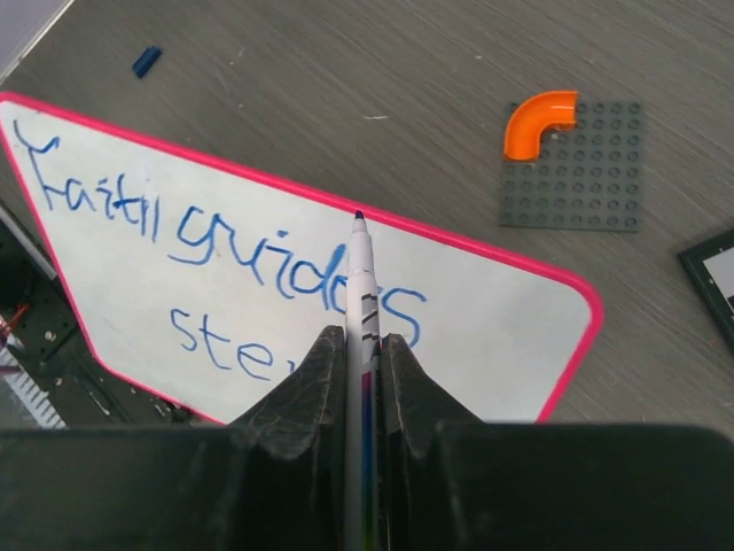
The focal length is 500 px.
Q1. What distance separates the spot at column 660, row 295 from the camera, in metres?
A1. about 0.447 m

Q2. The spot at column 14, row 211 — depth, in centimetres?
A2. about 62.1 cm

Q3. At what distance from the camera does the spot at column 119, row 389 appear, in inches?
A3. about 21.7 in

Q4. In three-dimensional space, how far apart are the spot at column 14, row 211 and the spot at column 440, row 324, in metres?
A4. about 0.596 m

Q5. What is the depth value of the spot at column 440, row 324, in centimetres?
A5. about 29.0 cm

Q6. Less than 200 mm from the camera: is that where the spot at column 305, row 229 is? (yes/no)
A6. no

